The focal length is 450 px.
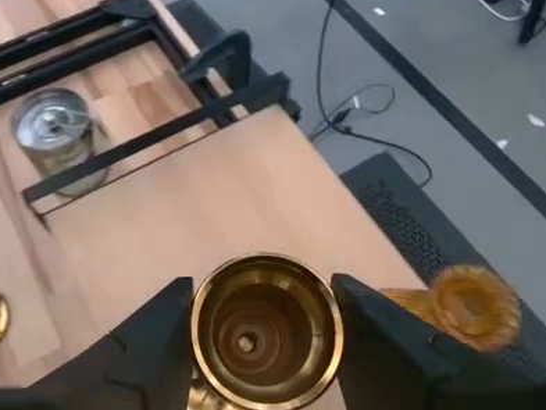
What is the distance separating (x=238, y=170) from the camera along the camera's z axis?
1.089 feet

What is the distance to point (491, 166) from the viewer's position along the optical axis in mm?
1578

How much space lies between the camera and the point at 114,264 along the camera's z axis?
0.29m

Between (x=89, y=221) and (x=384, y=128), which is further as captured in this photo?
(x=384, y=128)

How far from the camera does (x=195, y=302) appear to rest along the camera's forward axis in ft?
0.29

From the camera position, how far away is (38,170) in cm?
43.4

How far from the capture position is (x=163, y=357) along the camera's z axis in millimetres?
66

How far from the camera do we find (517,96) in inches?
68.06

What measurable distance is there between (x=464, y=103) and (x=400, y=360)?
179.5 cm

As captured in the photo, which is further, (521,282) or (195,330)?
(521,282)

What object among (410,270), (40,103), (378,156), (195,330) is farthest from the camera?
(378,156)

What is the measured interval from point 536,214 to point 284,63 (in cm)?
99.3

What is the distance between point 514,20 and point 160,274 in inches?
81.57

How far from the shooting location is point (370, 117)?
1639 mm

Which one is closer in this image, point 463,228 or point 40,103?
point 40,103

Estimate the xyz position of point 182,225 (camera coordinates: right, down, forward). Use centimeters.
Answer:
(-6.3, 1.4, 30.7)

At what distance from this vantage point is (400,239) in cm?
67.0

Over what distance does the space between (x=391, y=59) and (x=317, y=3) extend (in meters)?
0.40

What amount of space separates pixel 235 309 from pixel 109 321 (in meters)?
0.20

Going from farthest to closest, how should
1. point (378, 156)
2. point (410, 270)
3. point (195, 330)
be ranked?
point (378, 156)
point (410, 270)
point (195, 330)

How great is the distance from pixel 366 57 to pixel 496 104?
489mm

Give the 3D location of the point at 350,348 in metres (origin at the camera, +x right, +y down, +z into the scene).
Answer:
(0.015, 0.028, 0.090)

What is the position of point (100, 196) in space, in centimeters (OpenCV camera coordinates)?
(-12.3, -0.6, 31.0)
